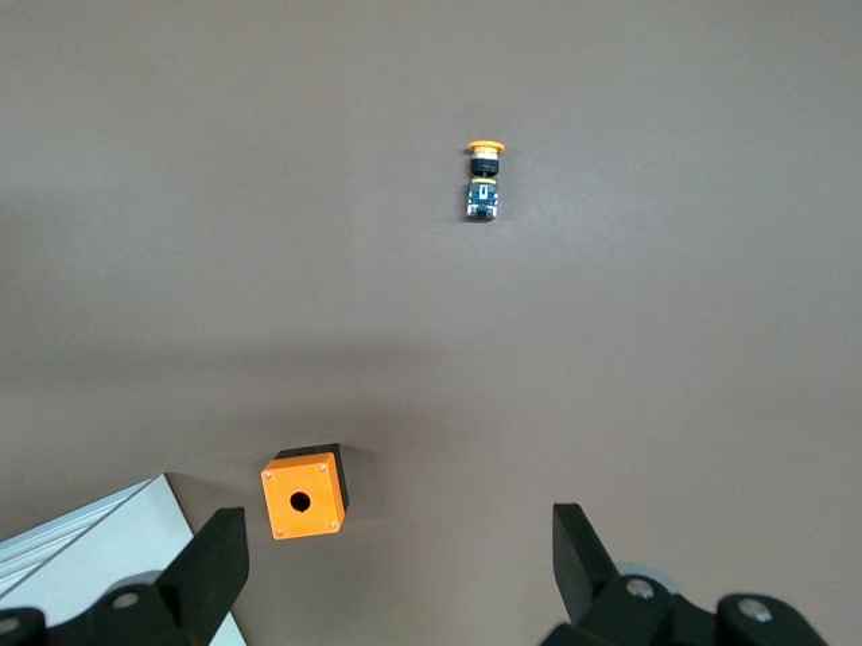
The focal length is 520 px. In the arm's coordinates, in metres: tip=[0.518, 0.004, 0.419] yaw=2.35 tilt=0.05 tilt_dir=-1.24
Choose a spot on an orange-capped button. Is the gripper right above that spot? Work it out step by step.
Orange-capped button: pixel (484, 175)
Spot straight below the gripper: (437, 342)
Offset right in the picture ~ 0.051 m
Offset up in the picture ~ 0.177 m
Picture right, in the arm's axes = (cos(yaw), sin(yaw)) = (cos(2.35), sin(2.35)) = (-0.703, 0.711)
Picture up, in the arm's axes = (-sin(yaw), cos(yaw)) = (-0.711, -0.703)
Move = offset right * picture right + offset up * picture up = 0.051 * (-0.703, 0.711) + 0.177 * (-0.711, -0.703) = (-0.162, -0.088) m
New position = tip + move = (0.518, 0.004) + (-0.162, -0.088) = (0.356, -0.084) m
Distance to move = sqrt((-0.162)**2 + (-0.088)**2) = 0.184 m
Lined up (within 0.02 m)? 0.184 >= 0.02, so no
